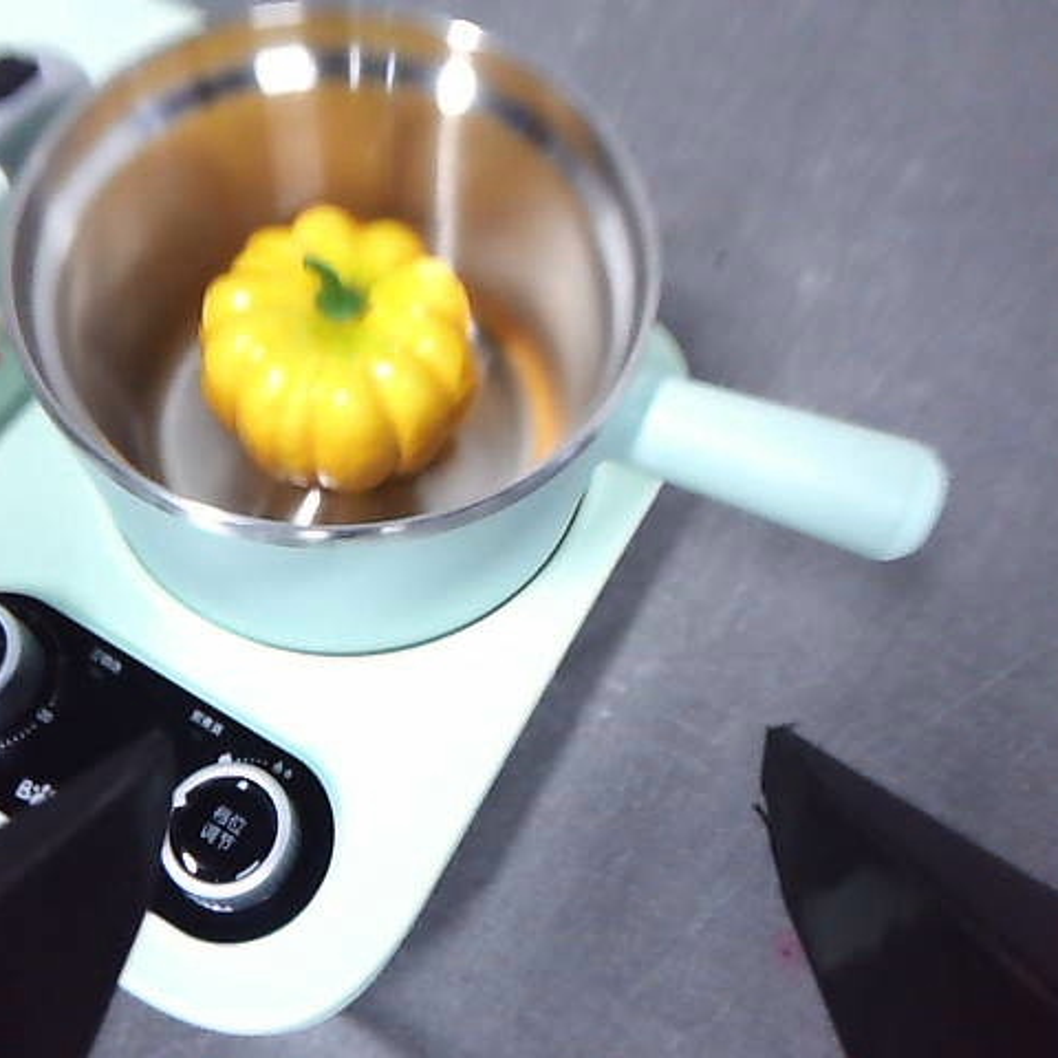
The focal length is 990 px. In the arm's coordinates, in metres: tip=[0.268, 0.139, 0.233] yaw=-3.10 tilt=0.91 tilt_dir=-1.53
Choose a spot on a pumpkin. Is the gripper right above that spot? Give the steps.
Pumpkin: at (340, 340)
Where the gripper would land: (456, 973)
Offset right in the image ≈ -0.035 m
Offset up in the image ≈ 0.144 m
Image right, in the arm's axes = (cos(yaw), sin(yaw)) = (cos(-3.10), sin(-3.10)) = (-0.999, -0.042)
Image up, in the arm's axes = (-sin(yaw), cos(yaw)) = (0.042, -0.999)
Move = offset right × image right + offset up × image up = -0.035 × (-0.999, -0.042) + 0.144 × (0.042, -0.999) = (0.041, -0.142) m
New position = tip + move = (0.268, 0.139) + (0.041, -0.142) = (0.309, -0.003) m
Length of the move = √(0.041² + (-0.142)²) = 0.148 m
Lined up (within 0.02 m)? 0.148 ≥ 0.02, so no
